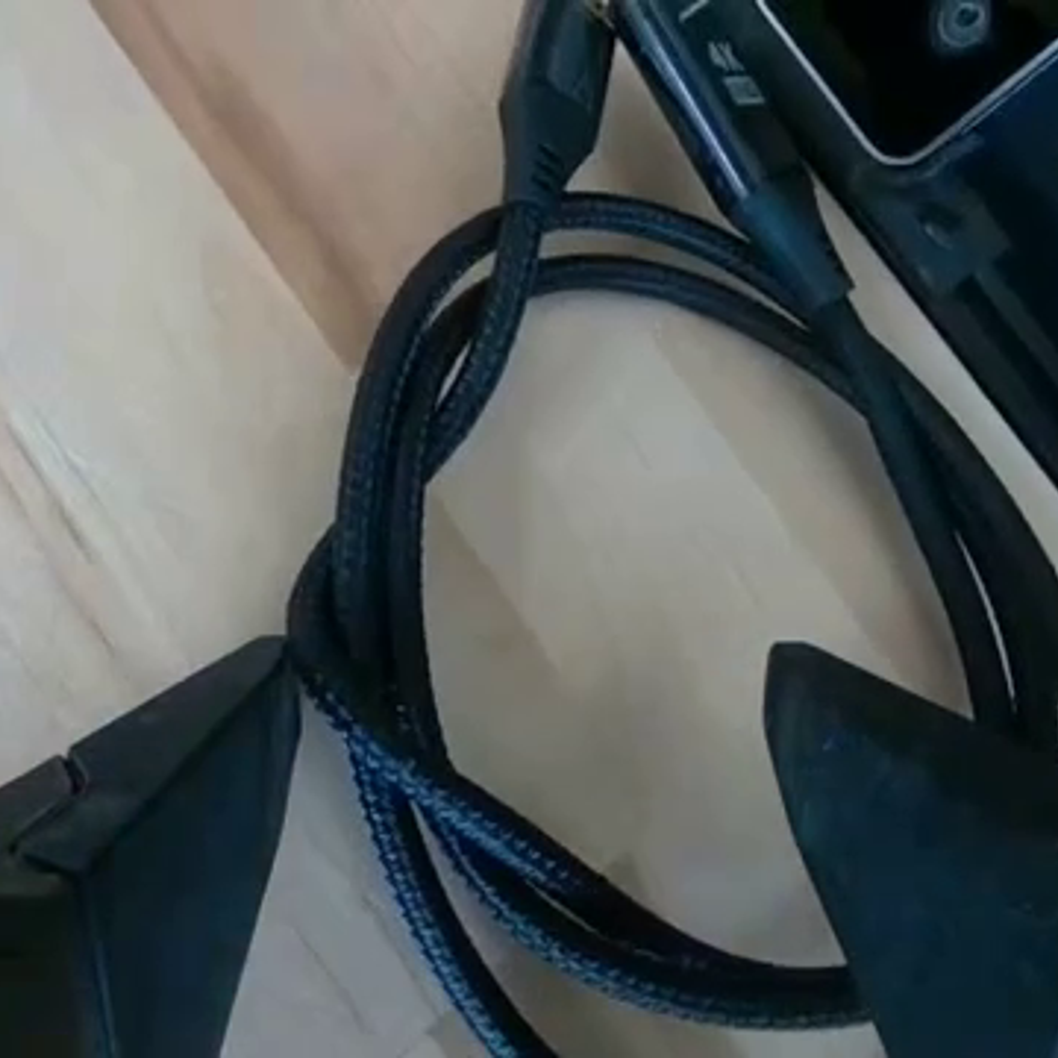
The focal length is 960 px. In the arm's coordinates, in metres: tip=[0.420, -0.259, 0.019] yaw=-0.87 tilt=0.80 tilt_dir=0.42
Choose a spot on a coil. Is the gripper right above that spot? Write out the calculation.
Coil: pixel (739, 589)
Where the gripper would land: (518, 716)
Offset right in the image ~ 0.033 m
Offset up in the image ~ 0.019 m
Image right, in the arm's axes = (cos(yaw), sin(yaw)) = (cos(-0.87), sin(-0.87)) = (0.645, -0.764)
Image up, in the arm's axes = (-sin(yaw), cos(yaw)) = (0.764, 0.645)
Move = offset right * image right + offset up * image up = 0.033 * (0.645, -0.764) + 0.019 * (0.764, 0.645) = (0.036, -0.013) m
New position = tip + move = (0.420, -0.259) + (0.036, -0.013) = (0.456, -0.272) m
Distance to move = sqrt(0.036**2 + (-0.013)**2) = 0.038 m
Lined up (within 0.02 m)? 0.038 >= 0.02, so no
